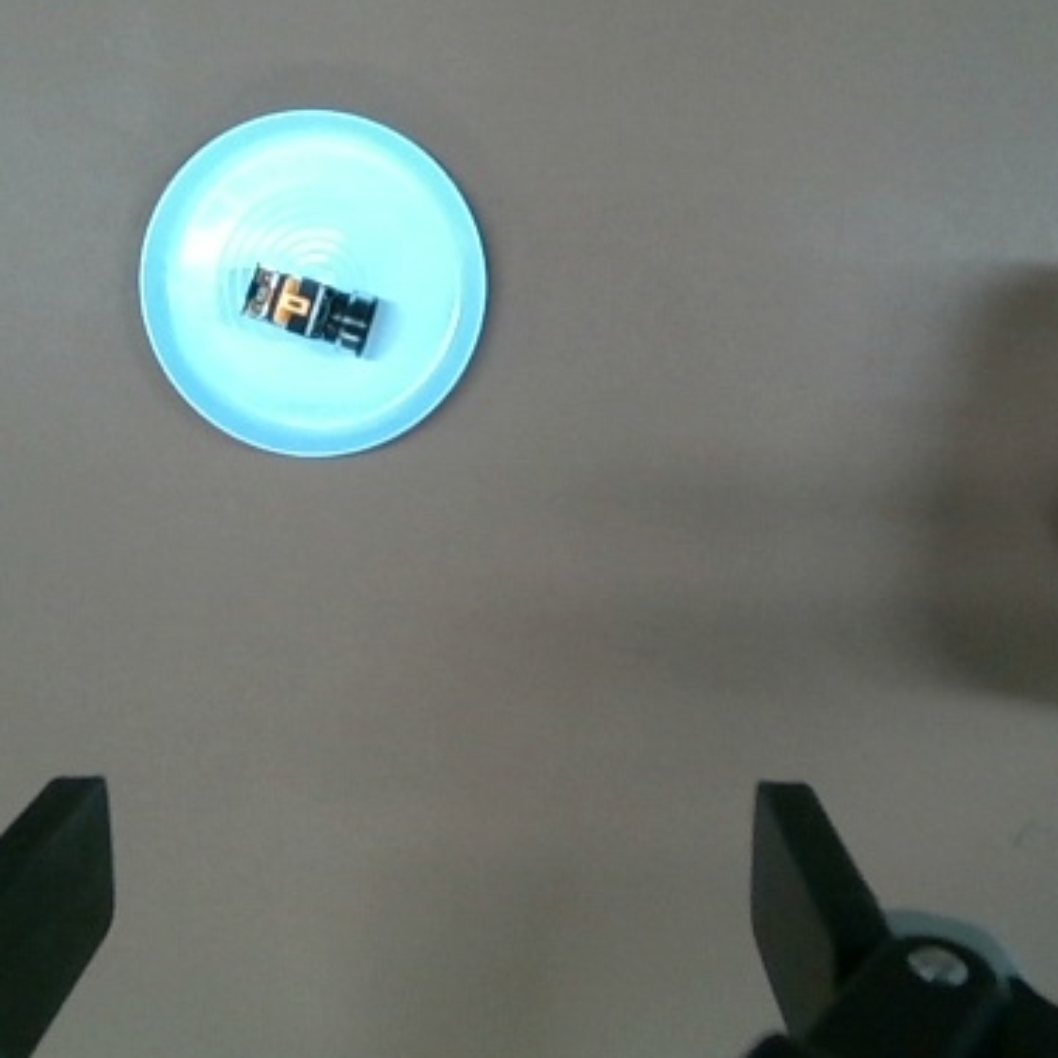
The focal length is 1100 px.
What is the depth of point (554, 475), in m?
0.622
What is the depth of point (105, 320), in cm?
60.3
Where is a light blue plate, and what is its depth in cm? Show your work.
Location: (331, 198)
Edge pixels: (139, 283), (486, 283)
Span in the image = 486 - 139 = 347 px
True span ≈ 18.8 cm
Depth = focal length × true span / span in the image = 1100 × 18.8 / 347 = 59.6 cm
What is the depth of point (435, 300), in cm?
60.5
